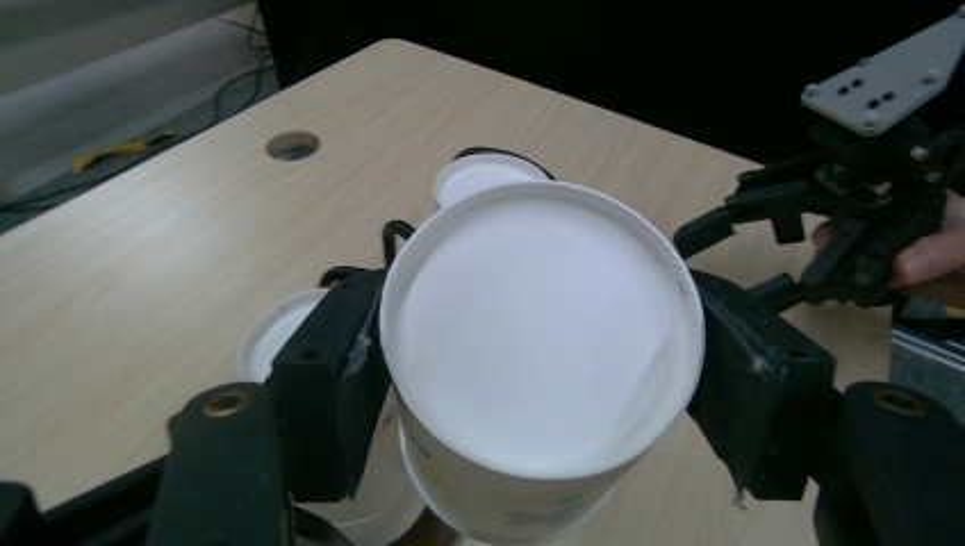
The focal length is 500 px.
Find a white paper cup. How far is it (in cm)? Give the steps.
Pixel: (540, 319)
Edges: (397, 388), (701, 327)
Size in pixels = √((701 - 397)² + (388 - 327)²) = 310 px
True size ≈ 5.1 cm
Distance from the camera = focal length × true size / size in pixels = 500 × 5.1 / 310 = 8.2 cm
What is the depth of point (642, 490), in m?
0.275
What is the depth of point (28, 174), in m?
1.327
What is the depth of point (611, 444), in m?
0.077
